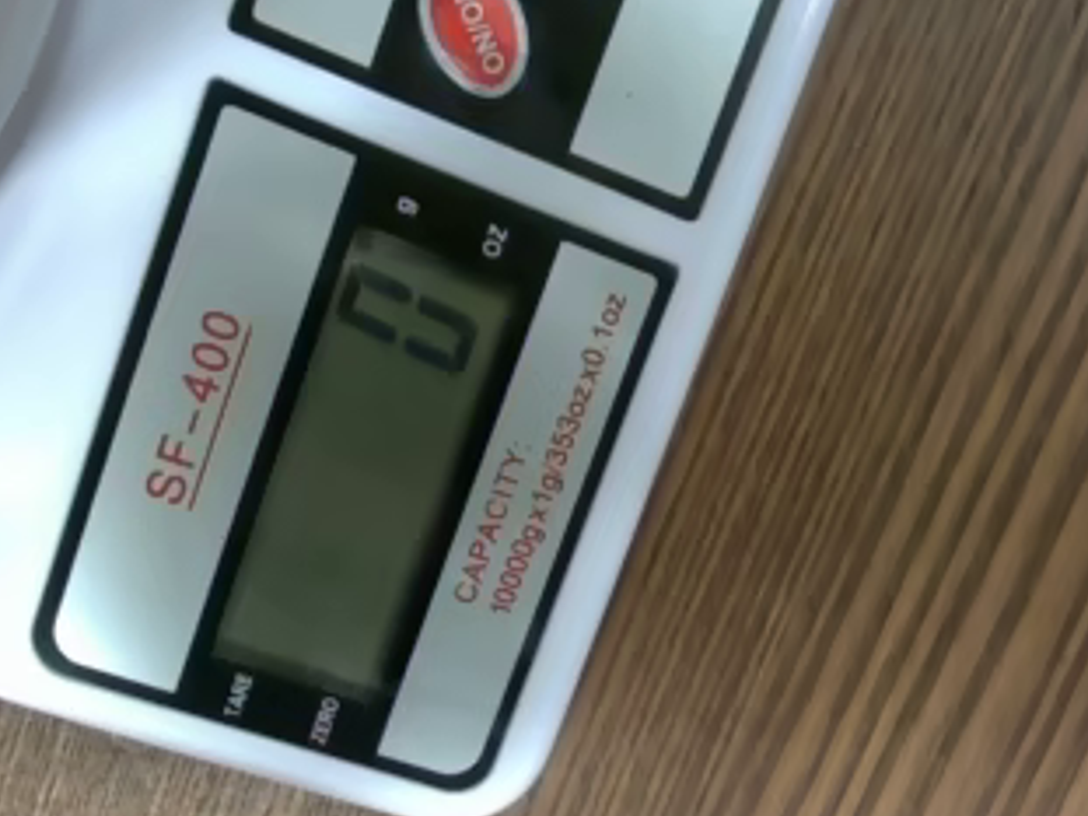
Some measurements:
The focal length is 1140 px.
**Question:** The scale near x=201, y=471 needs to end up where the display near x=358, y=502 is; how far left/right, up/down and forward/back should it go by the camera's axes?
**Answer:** right 1.7cm, down 0.3cm, forward 0.3cm

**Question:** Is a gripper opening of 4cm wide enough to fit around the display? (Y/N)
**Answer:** Y

